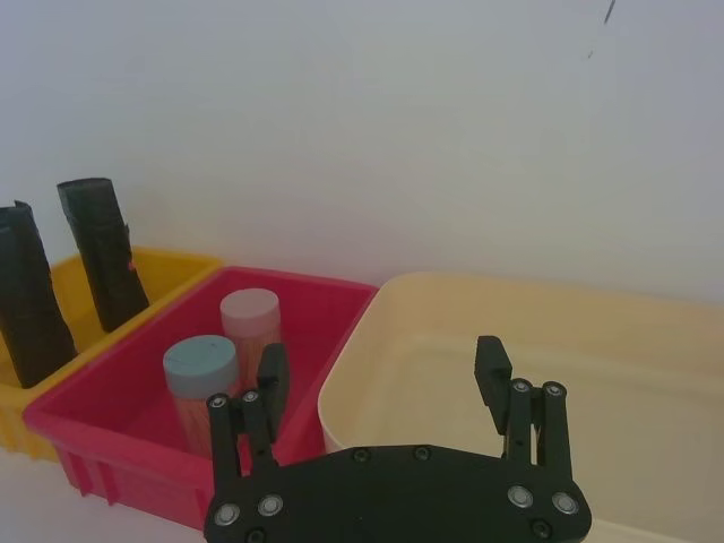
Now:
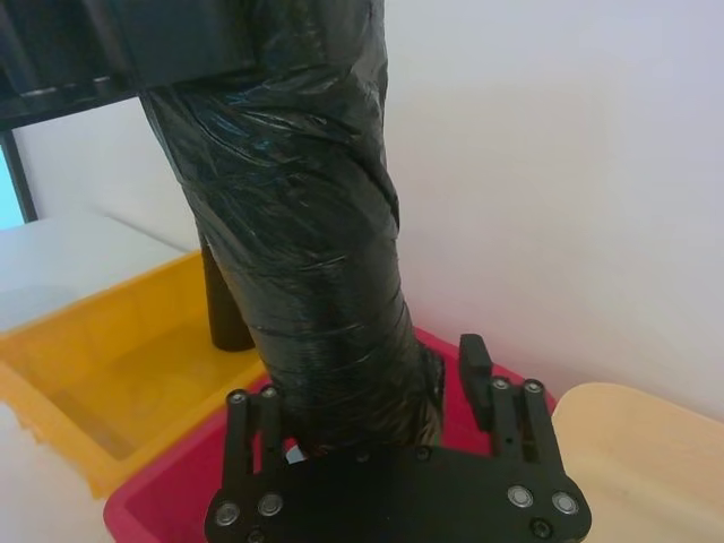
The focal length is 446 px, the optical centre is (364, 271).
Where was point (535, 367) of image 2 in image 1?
[374, 282]
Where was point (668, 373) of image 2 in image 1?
[456, 256]
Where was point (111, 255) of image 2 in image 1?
out of view
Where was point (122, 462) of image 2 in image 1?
[29, 389]
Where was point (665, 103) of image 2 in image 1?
[393, 64]
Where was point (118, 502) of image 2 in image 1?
[33, 409]
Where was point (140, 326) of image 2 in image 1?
hidden
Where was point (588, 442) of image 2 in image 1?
[418, 322]
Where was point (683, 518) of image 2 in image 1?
hidden
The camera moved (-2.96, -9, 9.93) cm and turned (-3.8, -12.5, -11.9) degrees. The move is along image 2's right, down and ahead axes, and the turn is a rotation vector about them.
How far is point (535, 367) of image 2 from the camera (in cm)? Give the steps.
In image 1: (374, 282)
Lens distortion: small
Without the rotation = (374, 282) rotated by (3.8, 12.5, 11.9) degrees = (473, 265)
Disparity in y = 265 - 367 = -102 px
Pixels from centre = 265 - 271 = -6 px
Depth = (focal length · move down - pixels from centre · move ahead) / disparity = (446 · (-9) - (-6) · 9.93) / (-102) = (-4014 - (-59.58)) / (-102) = -3954.42 / (-102) = 38.8 cm
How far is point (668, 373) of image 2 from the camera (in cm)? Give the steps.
In image 1: (456, 256)
Lens distortion: small
Without the rotation = (456, 256) rotated by (3.8, 12.5, 11.9) degrees = (568, 256)
Disparity in y = 256 - 373 = -117 px
Pixels from centre = 256 - 271 = -15 px
Depth = (focal length · move down - pixels from centre · move ahead) / disparity = (446 · (-9) - (-15) · 9.93) / (-117) = (-4014 - (-148.95)) / (-117) = -3865.05 / (-117) = 33.0 cm
